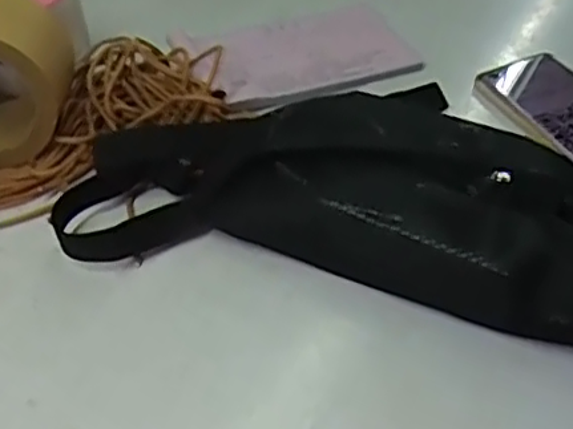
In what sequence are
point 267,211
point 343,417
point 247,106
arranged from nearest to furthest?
point 343,417, point 267,211, point 247,106

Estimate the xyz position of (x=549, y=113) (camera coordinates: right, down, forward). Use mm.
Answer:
(200, -77, 574)

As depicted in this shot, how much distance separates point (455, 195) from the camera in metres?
0.434

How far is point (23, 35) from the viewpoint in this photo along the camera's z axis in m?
0.525

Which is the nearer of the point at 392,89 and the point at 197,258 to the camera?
the point at 197,258

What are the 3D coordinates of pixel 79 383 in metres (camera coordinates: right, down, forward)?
(-0.117, 0.095, 0.420)

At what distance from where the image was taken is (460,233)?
441 millimetres

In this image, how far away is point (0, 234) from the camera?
491 millimetres

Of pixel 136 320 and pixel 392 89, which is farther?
pixel 392 89

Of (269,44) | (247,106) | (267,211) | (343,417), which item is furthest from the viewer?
(269,44)

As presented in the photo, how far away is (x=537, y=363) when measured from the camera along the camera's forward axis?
0.431 metres

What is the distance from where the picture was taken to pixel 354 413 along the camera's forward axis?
41.4 cm

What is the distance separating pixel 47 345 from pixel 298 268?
15.8cm

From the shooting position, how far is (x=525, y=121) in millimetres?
570

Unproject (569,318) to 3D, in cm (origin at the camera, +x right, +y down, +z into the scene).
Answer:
(15.8, 5.8, 42.6)

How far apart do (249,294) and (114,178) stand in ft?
0.403

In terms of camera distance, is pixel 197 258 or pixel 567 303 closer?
pixel 567 303

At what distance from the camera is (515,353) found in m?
0.435

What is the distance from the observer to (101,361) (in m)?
0.428

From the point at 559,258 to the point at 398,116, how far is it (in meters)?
0.152

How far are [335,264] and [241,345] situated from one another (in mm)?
79

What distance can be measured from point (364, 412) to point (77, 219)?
23.3 cm

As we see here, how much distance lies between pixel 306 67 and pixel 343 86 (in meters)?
0.038
